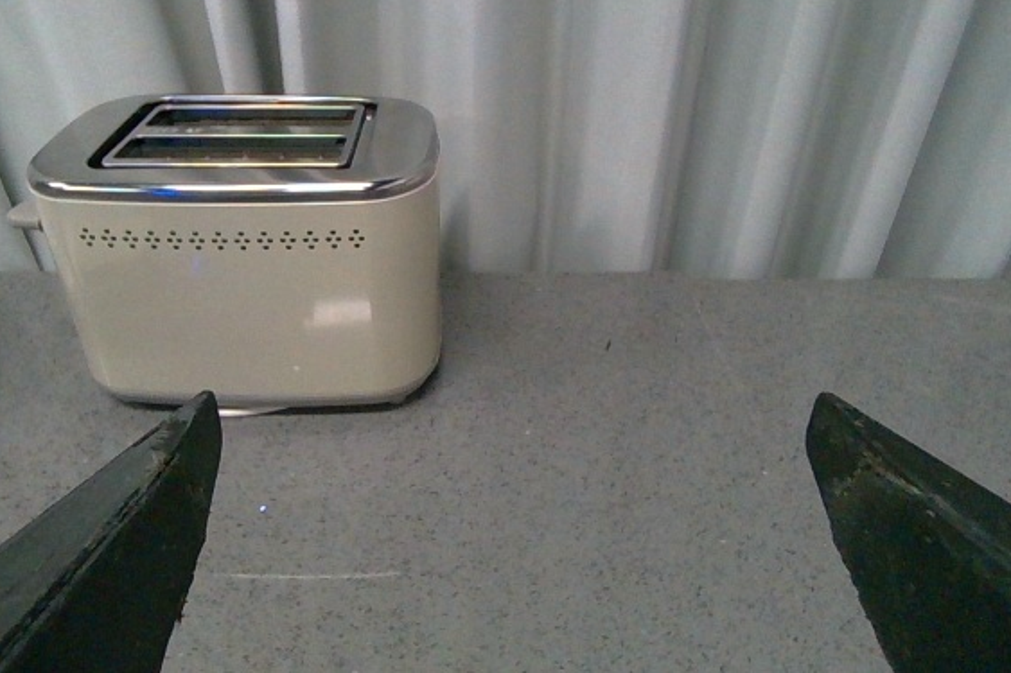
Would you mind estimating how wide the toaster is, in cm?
About 23.7 centimetres

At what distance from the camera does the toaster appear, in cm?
About 41.9 centimetres

